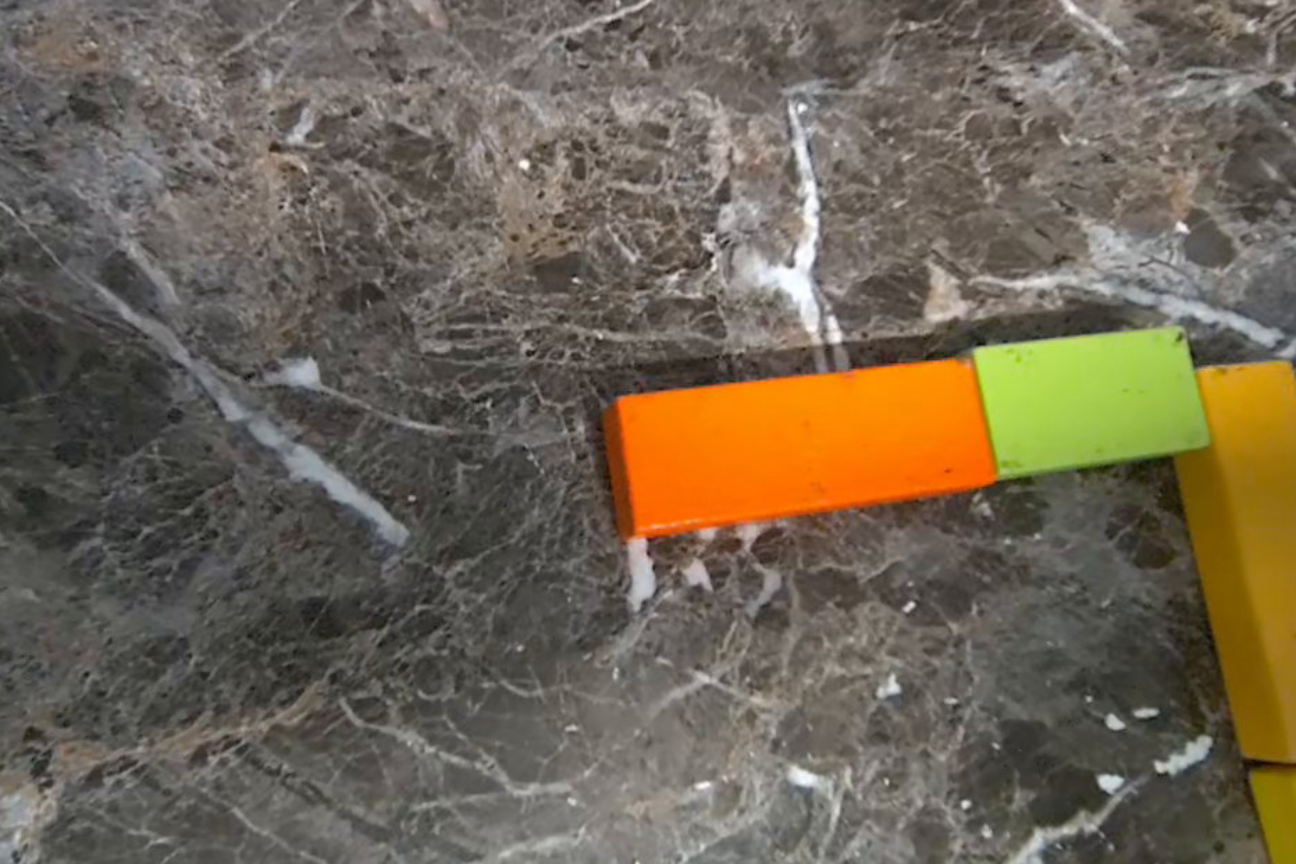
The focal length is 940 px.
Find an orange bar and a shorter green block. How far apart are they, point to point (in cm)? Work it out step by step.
Orange bar: at (750, 452), depth ≈ 20.8 cm
Shorter green block: at (1093, 400), depth ≈ 22.7 cm
Gap across the image ≈ 8.8 cm
Depth gap = 22.7 - 20.8 = 1.9 cm
Straight-line distance = sqrt(gap across the image^2 + depth gap^2) = sqrt(8.8^2 + 1.9^2) = 9.0 cm
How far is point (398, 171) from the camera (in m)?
0.221
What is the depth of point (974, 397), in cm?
22.1
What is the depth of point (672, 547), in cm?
21.5
